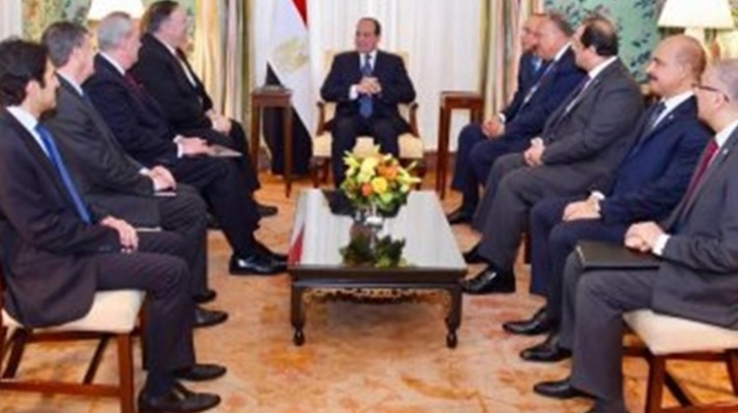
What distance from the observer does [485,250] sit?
5367 mm

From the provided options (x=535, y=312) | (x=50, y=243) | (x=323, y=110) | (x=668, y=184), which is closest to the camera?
(x=50, y=243)

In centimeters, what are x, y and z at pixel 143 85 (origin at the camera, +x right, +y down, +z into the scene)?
(-129, -69, 586)

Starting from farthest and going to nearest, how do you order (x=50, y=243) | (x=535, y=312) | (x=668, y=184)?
(x=535, y=312) → (x=668, y=184) → (x=50, y=243)

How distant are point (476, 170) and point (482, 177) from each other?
85mm

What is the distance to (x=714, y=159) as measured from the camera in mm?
3582

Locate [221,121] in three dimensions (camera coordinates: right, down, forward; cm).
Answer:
(-95, -55, 659)

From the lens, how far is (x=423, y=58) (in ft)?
26.8

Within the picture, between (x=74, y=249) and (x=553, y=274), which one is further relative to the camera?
(x=553, y=274)

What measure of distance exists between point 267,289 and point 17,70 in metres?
2.26

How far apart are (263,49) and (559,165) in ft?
11.2

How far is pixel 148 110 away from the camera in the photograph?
5367 mm

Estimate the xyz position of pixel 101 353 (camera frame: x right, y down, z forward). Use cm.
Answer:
(-110, 60, 420)

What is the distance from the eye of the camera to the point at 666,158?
4266 mm

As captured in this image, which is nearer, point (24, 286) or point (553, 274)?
point (24, 286)

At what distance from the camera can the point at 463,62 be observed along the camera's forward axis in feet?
26.9

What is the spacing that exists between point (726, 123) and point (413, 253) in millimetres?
1568

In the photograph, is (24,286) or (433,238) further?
(433,238)

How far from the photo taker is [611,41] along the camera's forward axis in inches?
201

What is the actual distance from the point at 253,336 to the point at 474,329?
1.03 meters

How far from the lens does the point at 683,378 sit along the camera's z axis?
4309mm

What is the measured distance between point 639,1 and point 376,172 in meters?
3.83

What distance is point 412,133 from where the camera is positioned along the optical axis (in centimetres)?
730
